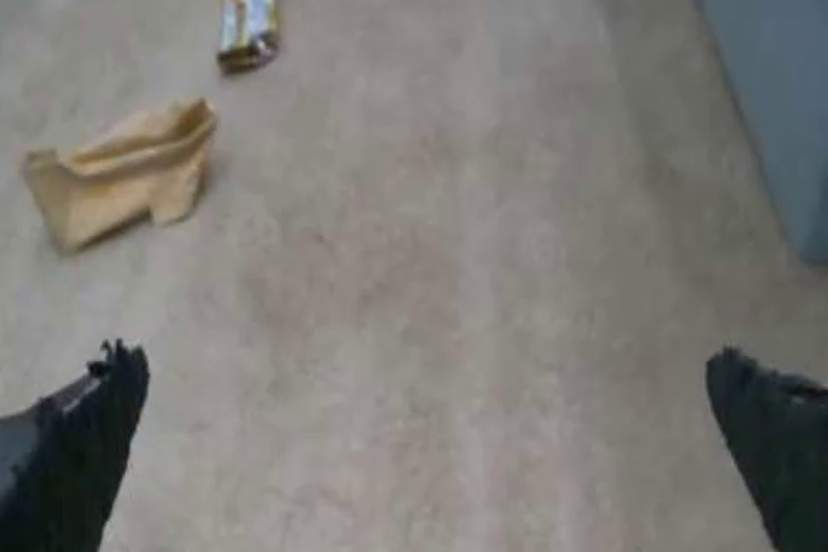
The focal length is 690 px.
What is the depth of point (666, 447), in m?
0.494
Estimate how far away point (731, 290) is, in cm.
56.5
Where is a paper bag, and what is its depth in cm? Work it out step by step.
Position in the image: (120, 168)
Endpoints: (37, 204), (210, 152)
Size in the image = √((210 − 37)² + (204 − 152)²) = 181 px
Real size ≈ 16.8 cm
Distance = focal length × real size ÷ size in the image = 690 × 16.8 ÷ 181 = 64.0 cm
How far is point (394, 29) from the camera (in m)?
0.849
